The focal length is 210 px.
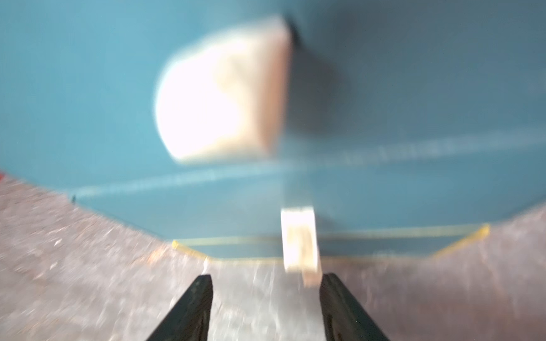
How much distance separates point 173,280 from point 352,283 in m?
0.168

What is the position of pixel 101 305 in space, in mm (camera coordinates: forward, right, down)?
(212, -178, 130)

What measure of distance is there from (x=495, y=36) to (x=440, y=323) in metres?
0.188

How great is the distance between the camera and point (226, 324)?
18.1 cm

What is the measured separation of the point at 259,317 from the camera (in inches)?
7.03

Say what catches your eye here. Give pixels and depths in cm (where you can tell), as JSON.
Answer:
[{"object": "larger white handle", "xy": [224, 90]}, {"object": "small white handle", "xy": [302, 243], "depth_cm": 8.6}]

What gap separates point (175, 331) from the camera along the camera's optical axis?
6.2 cm

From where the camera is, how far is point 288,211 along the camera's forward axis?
9.4 cm

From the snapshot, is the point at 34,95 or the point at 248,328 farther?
the point at 248,328

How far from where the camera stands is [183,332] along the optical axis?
0.214 ft

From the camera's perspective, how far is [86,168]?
6.7cm

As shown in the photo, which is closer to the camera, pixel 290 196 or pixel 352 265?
pixel 290 196

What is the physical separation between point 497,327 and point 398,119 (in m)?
0.190

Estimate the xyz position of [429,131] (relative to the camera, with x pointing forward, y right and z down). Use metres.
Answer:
(0.052, 0.037, -0.009)

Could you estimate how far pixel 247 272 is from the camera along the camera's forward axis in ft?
0.647

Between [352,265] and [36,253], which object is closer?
[352,265]

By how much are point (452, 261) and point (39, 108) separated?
24.4 cm

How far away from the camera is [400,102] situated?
0.046 metres
